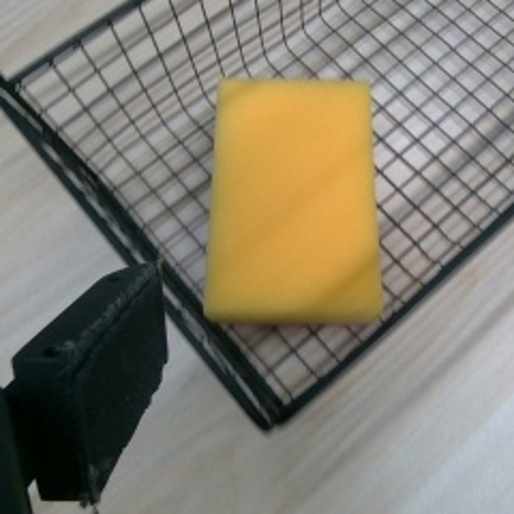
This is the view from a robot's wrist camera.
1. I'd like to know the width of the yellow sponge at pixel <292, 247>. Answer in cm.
roughly 6.5 centimetres
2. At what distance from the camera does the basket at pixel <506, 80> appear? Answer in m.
Roughly 0.244 metres.
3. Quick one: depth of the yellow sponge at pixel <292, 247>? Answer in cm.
18.1 centimetres, roughly.
